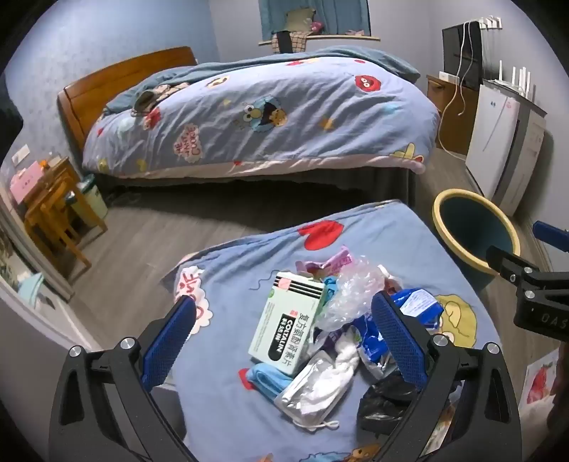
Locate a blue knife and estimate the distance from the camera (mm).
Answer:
There isn't a blue knife in this view.
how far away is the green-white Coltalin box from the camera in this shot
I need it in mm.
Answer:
269 mm
